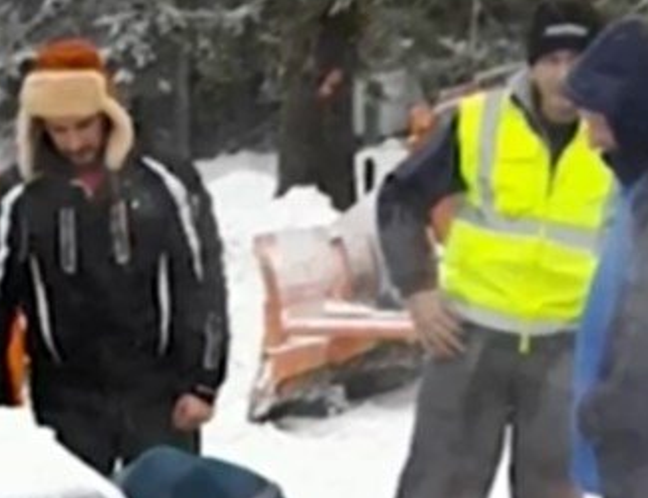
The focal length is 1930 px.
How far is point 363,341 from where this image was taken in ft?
29.9

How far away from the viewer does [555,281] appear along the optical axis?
4.16 metres

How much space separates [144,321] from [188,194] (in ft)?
1.00

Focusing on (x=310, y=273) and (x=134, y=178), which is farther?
(x=310, y=273)

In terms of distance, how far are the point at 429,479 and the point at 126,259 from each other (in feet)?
2.72

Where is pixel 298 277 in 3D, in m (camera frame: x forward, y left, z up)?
(9.40, 0.13, -0.14)

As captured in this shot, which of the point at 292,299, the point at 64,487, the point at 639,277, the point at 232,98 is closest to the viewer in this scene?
the point at 64,487

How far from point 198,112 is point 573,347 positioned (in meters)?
17.3

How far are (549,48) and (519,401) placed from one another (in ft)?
2.52

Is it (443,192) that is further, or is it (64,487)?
(443,192)

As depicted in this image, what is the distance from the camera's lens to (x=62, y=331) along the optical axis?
4.35 meters

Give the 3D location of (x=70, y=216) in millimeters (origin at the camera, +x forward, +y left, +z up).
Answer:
(4272, 557, 72)

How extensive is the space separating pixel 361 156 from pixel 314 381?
5.00 meters

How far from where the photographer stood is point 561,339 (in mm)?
4193

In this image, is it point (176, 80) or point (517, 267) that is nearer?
point (517, 267)

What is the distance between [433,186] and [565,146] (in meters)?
0.31

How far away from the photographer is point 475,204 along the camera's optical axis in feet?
13.8

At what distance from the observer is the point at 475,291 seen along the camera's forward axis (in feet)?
13.8

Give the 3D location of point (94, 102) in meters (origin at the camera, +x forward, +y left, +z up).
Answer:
(4.22, 0.50, 0.32)

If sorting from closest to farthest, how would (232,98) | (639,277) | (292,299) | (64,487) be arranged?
(64,487), (639,277), (292,299), (232,98)

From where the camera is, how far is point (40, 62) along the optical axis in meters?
4.32

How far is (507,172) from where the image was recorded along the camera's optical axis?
413 cm

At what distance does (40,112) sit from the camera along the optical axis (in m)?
4.22
